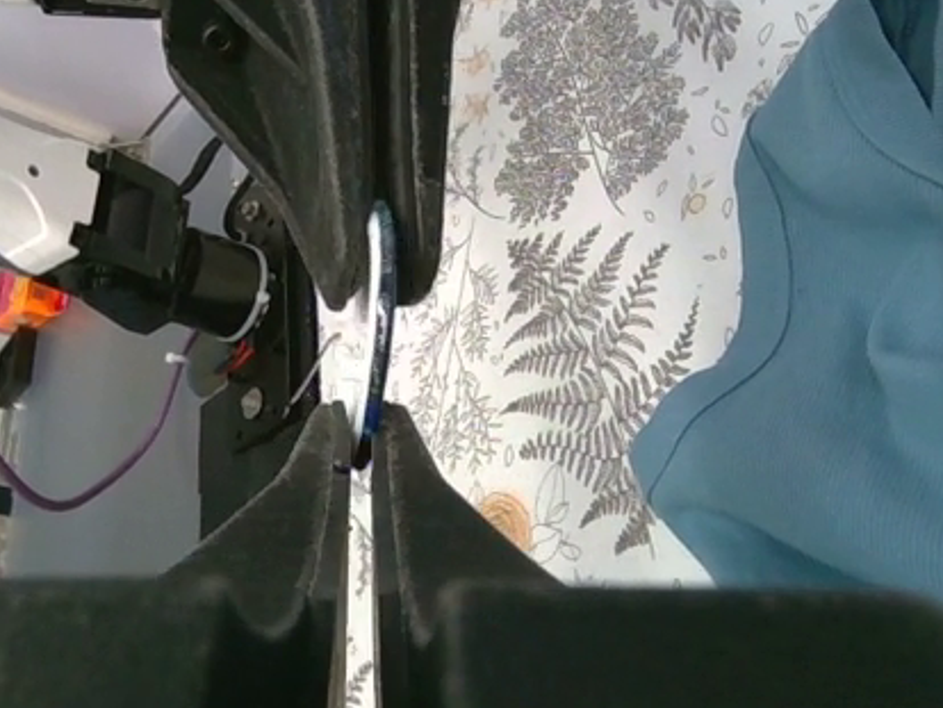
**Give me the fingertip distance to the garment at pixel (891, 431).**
16.8 centimeters

